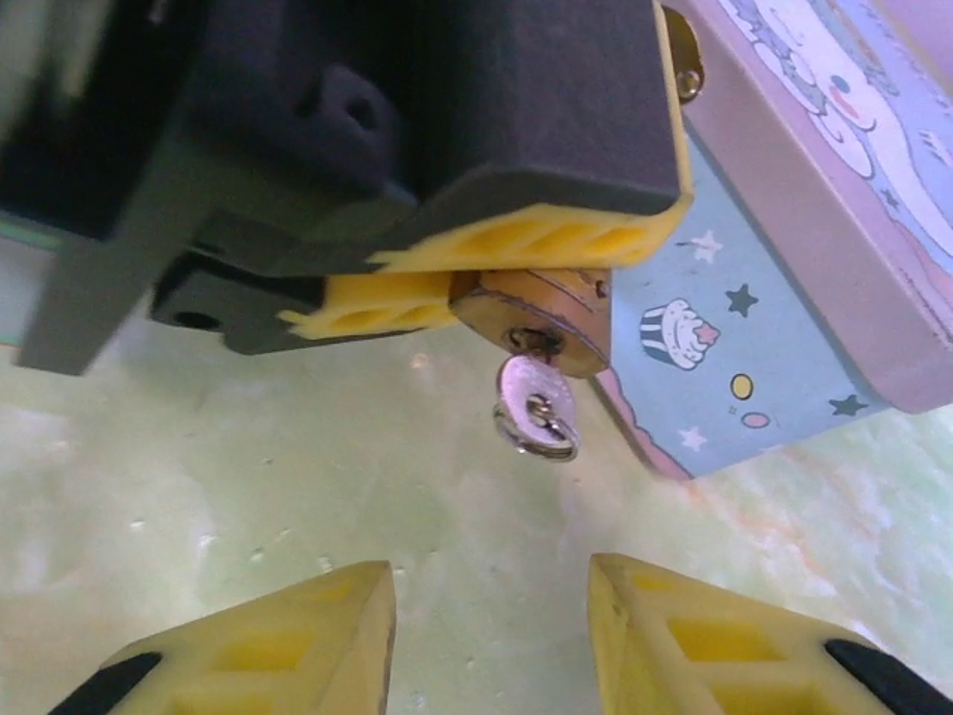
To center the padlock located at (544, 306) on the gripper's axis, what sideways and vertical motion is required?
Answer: Right by 0.8 cm, up by 4.2 cm
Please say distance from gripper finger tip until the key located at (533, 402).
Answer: Around 3.0 cm
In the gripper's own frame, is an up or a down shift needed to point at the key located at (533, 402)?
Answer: Up
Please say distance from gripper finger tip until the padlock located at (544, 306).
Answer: Around 4.5 cm
